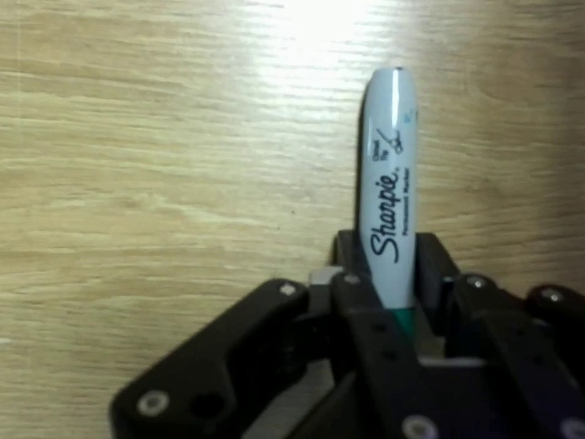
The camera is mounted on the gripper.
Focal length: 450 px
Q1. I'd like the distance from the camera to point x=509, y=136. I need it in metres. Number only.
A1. 0.175

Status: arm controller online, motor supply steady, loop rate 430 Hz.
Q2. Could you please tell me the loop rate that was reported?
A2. The reported loop rate is 430 Hz.

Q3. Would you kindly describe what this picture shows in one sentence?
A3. A black gripper is around a grey Sharpie marker with a bit of green near one end, above a light wood-grain surface.

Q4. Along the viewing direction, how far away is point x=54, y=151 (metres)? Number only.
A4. 0.168

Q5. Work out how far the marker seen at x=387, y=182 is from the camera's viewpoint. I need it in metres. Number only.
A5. 0.159

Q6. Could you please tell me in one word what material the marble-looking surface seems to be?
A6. Wood

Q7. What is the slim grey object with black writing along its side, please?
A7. A Sharpie permanent marker

